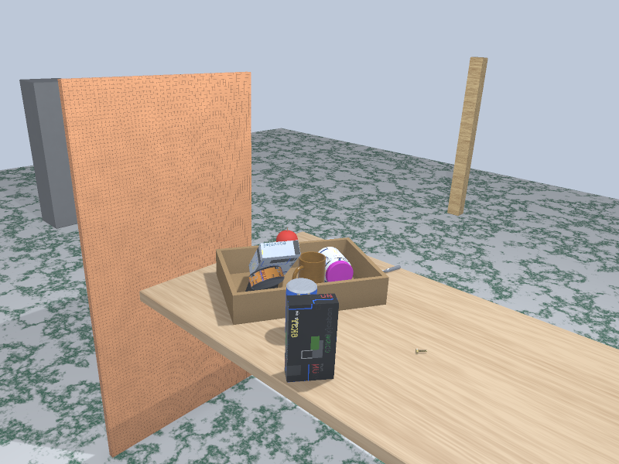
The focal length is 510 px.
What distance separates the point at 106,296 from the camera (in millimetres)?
1511

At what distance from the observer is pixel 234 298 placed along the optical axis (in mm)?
1118

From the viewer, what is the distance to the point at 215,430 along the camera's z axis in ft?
6.01

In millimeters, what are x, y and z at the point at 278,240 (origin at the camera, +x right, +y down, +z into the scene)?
(-91, 26, 1508)

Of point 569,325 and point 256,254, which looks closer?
point 256,254

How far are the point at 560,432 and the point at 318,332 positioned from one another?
17.64 inches

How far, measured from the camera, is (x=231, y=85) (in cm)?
163.9

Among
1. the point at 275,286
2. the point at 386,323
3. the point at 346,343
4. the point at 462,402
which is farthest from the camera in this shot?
the point at 275,286

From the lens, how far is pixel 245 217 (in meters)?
1.85

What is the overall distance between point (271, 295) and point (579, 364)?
667 millimetres

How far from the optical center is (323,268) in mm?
1259

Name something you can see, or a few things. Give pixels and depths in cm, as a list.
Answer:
- can (266, 278): 121.2 cm
- box (310, 336): 93.4 cm
- jar (336, 265): 128.3 cm
- mug (311, 268): 124.3 cm

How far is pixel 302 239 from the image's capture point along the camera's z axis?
5.337ft

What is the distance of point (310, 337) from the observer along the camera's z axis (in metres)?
0.93

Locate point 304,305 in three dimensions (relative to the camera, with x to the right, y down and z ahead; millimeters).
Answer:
(-9, 132, 907)

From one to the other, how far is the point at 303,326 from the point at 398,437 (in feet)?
0.80

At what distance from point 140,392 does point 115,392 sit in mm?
97
